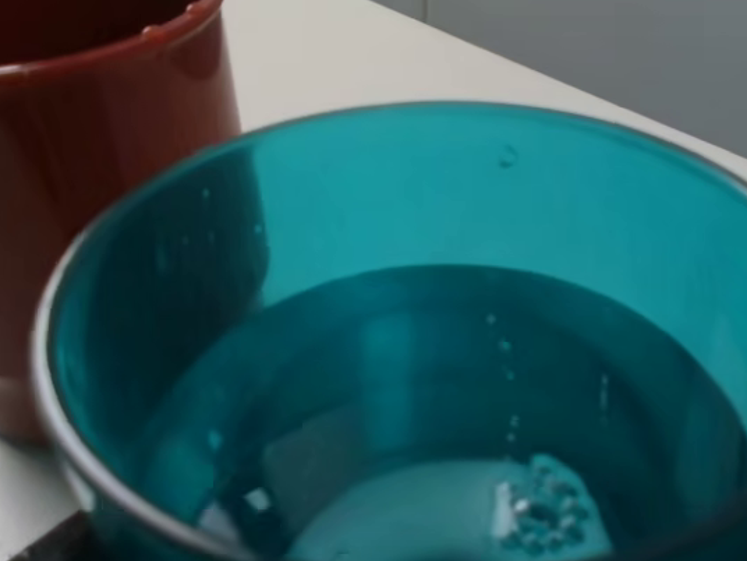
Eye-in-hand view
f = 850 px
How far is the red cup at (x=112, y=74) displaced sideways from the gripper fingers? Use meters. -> left by 0.057m
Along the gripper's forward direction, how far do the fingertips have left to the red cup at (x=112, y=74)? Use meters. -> 0.054m
